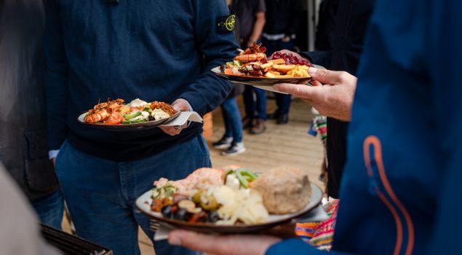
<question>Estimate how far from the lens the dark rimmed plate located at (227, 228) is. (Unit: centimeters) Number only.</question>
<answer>95.4</answer>
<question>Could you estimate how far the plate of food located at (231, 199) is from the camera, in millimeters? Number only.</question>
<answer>997</answer>
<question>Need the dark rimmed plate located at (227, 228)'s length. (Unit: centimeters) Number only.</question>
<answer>24.7</answer>
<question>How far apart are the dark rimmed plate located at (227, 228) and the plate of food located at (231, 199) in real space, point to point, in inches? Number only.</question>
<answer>2.2</answer>
